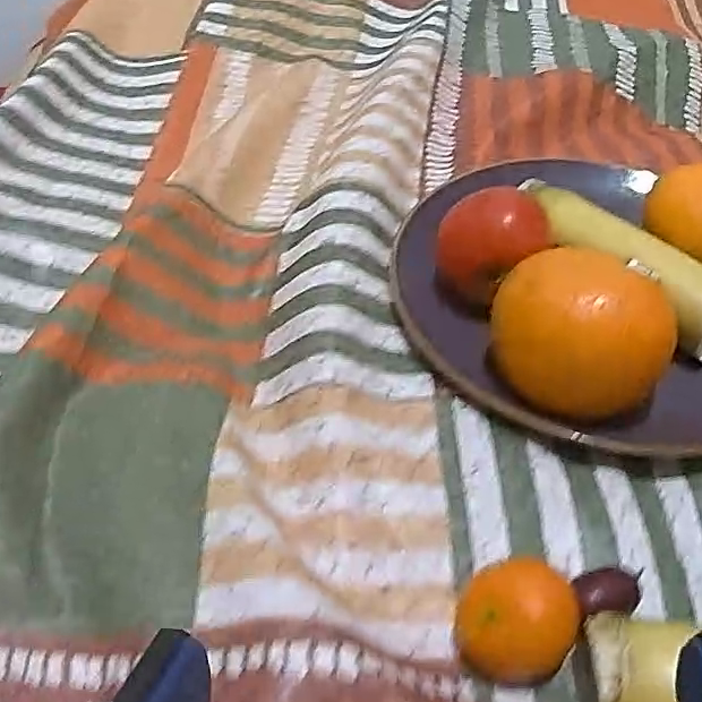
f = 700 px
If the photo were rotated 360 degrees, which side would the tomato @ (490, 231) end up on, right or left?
right
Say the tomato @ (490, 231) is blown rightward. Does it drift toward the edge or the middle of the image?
the edge
